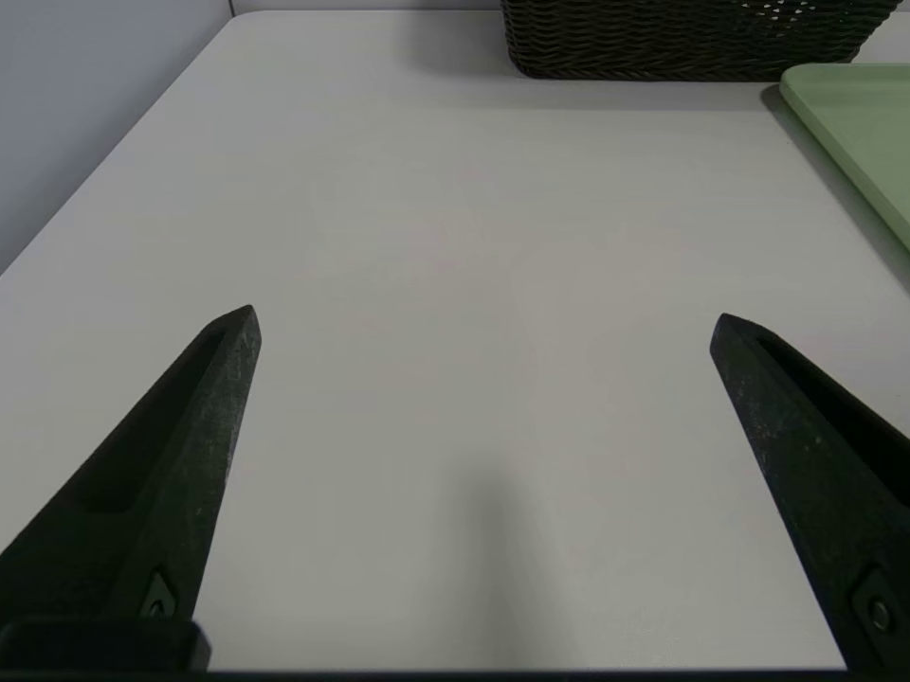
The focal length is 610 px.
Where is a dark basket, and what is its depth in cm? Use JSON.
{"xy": [578, 39], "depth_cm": 40.6}
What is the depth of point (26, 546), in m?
0.07
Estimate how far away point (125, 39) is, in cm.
40.8
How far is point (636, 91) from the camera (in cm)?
41.8
